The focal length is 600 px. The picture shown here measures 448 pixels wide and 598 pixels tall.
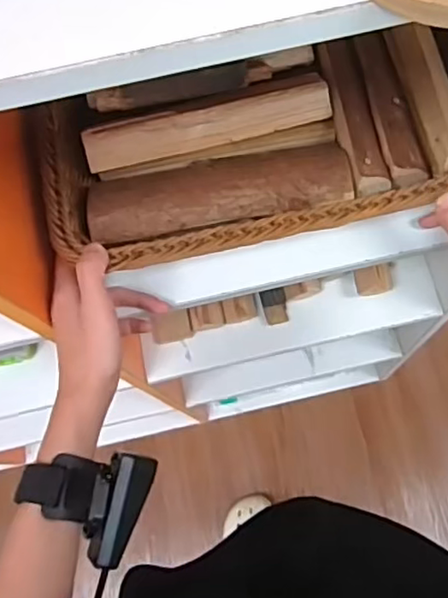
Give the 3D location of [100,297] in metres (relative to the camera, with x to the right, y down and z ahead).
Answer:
(-0.083, -0.003, 0.415)

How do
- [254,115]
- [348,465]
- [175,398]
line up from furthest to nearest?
1. [348,465]
2. [175,398]
3. [254,115]

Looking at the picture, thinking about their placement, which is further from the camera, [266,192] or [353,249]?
[353,249]

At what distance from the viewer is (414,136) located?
43.0 centimetres

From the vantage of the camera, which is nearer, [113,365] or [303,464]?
[113,365]

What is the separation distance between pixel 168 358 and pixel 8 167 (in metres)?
0.41

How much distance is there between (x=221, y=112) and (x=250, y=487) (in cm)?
102.9

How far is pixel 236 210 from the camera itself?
431 mm

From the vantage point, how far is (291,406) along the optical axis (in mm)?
1363

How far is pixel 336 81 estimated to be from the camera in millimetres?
450

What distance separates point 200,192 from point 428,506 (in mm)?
1099

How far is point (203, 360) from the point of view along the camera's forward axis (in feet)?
2.58

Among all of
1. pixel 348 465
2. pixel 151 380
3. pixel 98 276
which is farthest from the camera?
pixel 348 465

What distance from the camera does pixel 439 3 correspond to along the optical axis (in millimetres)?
173

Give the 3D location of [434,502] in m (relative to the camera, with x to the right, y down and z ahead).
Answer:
(0.437, 0.411, 1.305)

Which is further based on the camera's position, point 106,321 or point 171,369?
point 171,369

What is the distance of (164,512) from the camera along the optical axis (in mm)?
1348

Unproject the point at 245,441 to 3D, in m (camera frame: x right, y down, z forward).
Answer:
(0.049, 0.296, 1.355)

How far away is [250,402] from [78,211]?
0.97 m

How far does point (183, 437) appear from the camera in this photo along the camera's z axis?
54.78 inches

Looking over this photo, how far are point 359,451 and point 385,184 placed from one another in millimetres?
1013

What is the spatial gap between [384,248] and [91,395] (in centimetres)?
24.4

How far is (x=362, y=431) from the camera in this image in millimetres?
1351
